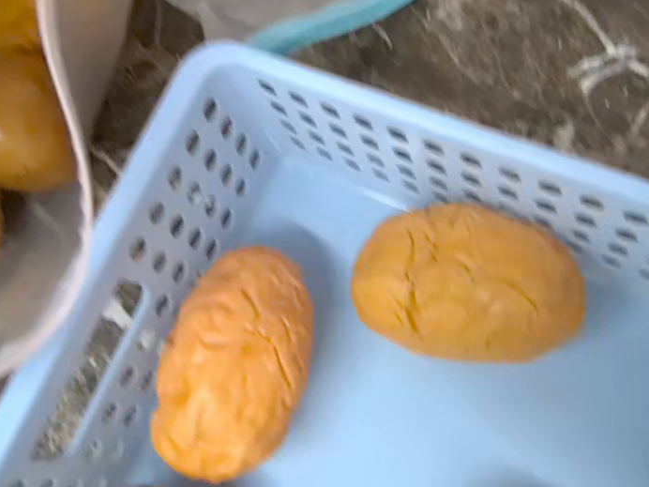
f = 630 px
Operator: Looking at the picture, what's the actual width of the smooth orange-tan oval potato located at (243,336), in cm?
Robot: Approximately 5.6 cm.
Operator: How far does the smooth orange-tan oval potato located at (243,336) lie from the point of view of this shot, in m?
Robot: Approximately 0.240 m.
